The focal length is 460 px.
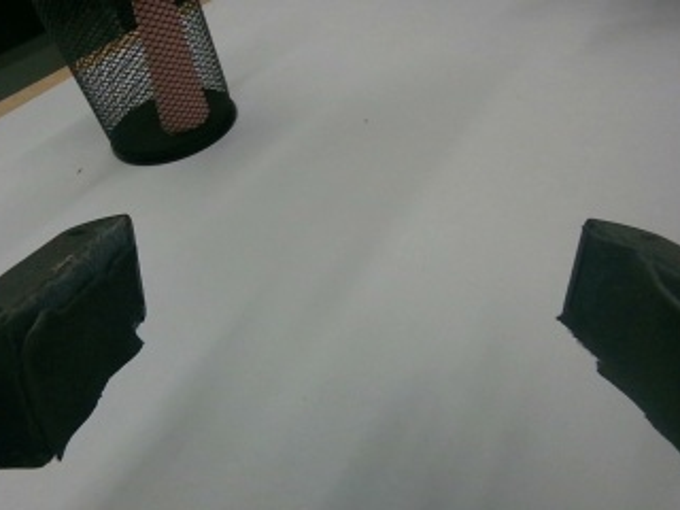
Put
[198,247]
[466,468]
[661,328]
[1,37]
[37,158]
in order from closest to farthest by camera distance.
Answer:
[661,328]
[466,468]
[198,247]
[37,158]
[1,37]

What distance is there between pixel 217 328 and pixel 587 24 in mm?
316

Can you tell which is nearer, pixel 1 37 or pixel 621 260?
pixel 621 260

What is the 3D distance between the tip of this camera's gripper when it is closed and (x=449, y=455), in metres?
0.067

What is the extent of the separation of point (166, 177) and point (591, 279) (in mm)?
235

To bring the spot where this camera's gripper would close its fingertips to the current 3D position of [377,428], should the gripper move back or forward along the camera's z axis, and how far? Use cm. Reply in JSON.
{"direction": "forward", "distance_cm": 3.2}

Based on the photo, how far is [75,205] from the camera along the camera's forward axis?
25.4 cm

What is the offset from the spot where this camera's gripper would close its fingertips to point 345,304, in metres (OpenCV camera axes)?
(-0.003, 0.017, 0.068)

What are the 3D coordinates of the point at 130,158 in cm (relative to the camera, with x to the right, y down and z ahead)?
(-12.7, -5.8, 27.3)

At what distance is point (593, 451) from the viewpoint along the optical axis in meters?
0.132

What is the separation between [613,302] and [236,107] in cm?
27.7

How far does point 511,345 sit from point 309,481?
8.0cm

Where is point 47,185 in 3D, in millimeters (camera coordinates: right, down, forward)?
(-179, -42, 274)

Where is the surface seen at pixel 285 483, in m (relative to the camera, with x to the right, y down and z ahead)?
(-0.016, 0.068, 0.136)

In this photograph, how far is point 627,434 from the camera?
5.28 inches

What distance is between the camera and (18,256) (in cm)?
22.9

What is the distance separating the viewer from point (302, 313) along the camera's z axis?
18.0cm

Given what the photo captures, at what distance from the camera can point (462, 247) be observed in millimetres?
192

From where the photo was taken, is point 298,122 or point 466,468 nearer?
point 466,468

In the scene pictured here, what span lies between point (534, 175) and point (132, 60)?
21.1 centimetres

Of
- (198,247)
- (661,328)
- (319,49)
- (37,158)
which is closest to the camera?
(661,328)

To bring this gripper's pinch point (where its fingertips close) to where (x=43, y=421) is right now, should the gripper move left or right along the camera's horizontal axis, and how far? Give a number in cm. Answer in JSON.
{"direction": "left", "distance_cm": 4.9}

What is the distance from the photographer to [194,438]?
0.150 meters

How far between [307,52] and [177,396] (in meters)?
0.284

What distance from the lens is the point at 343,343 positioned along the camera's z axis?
0.168 m

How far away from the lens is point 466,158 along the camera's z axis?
0.767ft

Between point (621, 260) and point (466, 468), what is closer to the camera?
point (621, 260)
